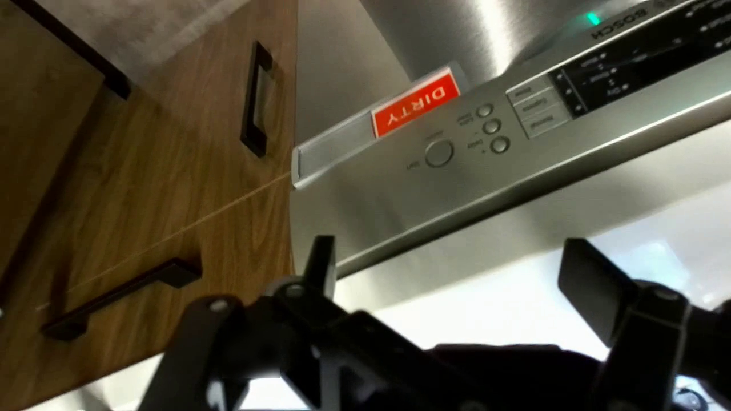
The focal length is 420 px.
The distance from the camera to the spot at pixel (634, 75) is 26.2 centimeters.
The spot at pixel (441, 88) and the spot at pixel (224, 76) differ in depth, and the closer of them is the spot at pixel (441, 88).
Measured from the camera, the spot at pixel (449, 177) is 29.6 centimeters away.
The distance from the camera to the spot at pixel (245, 283) is 38.7 centimeters.
The straight-line distance between the spot at pixel (224, 76) and the spot at pixel (245, 283) is 42.6 centimeters.
From the lens, the spot at pixel (341, 136) is about 38.7 centimeters away.
The spot at pixel (583, 292) is at a depth of 14.4 centimeters.
